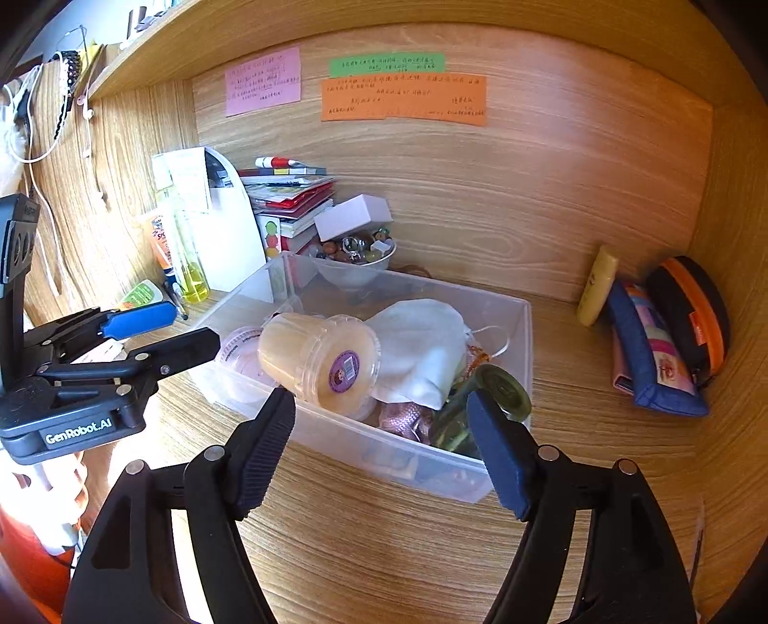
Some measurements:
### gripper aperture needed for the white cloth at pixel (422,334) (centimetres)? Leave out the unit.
5.8

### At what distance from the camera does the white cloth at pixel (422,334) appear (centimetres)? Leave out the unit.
20.1

